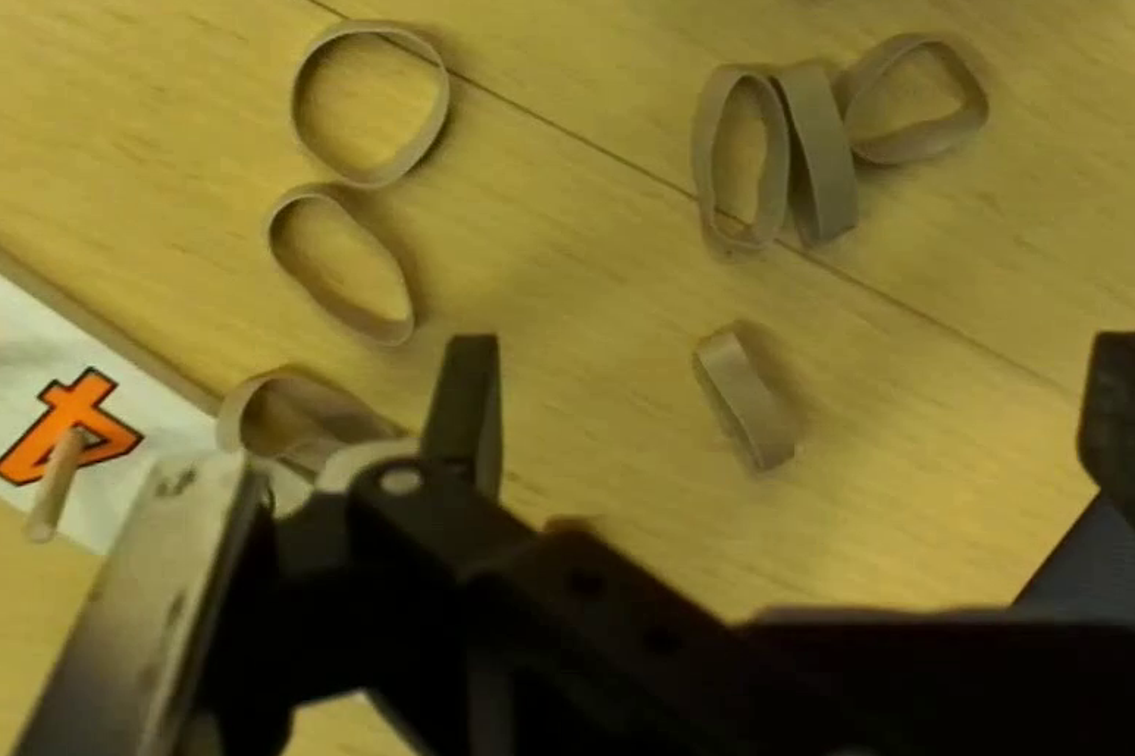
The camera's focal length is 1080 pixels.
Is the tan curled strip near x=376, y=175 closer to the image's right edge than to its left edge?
no
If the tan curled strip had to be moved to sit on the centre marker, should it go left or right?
right
